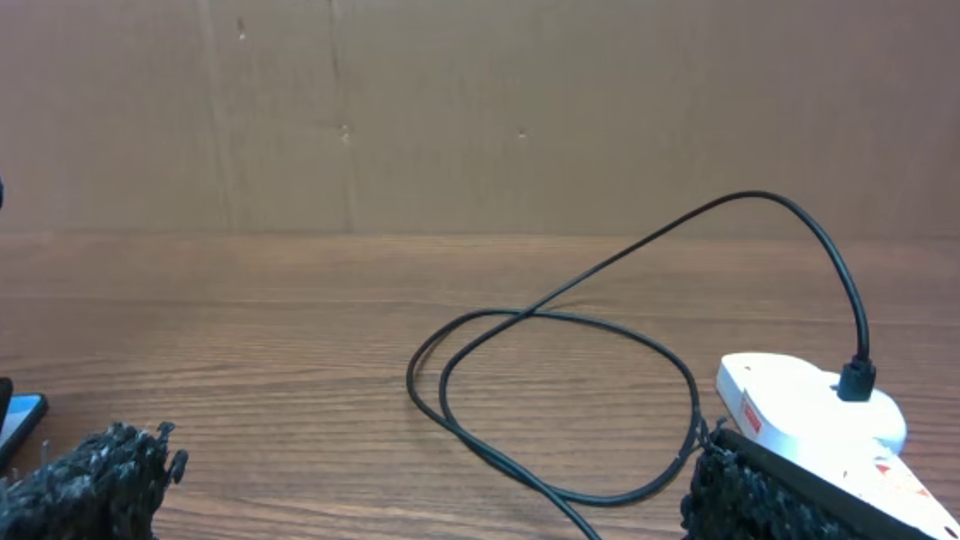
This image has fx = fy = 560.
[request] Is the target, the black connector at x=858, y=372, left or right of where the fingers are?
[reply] Right.
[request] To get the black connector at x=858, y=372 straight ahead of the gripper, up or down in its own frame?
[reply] Down.
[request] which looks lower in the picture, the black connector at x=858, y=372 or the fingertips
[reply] The fingertips.
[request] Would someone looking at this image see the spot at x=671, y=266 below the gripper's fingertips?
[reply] No.
